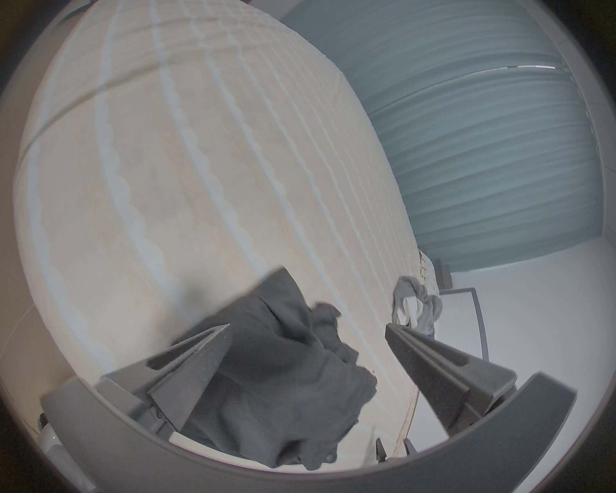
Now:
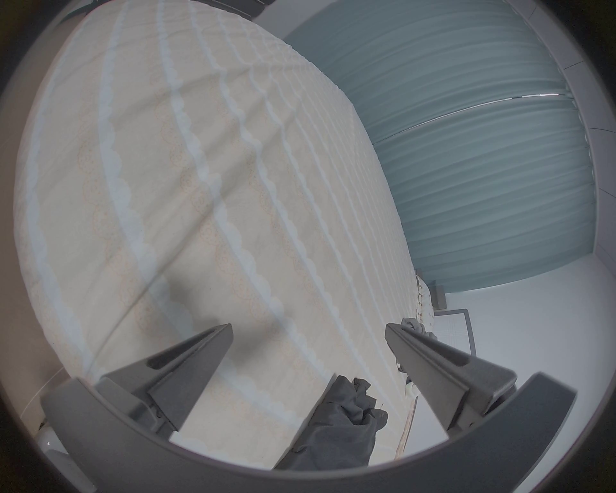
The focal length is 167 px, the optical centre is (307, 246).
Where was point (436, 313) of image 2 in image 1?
[441, 291]
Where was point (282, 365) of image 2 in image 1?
[174, 194]
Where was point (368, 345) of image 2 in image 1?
[342, 268]
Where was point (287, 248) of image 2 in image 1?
[221, 104]
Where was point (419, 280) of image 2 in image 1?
[422, 254]
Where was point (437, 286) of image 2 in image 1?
[442, 265]
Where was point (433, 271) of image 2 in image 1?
[437, 248]
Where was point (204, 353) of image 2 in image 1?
on the gripper
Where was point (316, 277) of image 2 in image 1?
[253, 139]
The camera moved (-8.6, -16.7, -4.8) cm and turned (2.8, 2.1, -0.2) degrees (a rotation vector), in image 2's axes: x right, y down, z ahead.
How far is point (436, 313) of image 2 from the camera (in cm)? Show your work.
Same point in image 1: (441, 291)
Lens distortion: too large to triangulate
Depth ≈ 129.0 cm
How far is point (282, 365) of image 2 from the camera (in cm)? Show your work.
Same point in image 1: (174, 194)
Lens distortion: too large to triangulate
Depth ≈ 15.7 cm
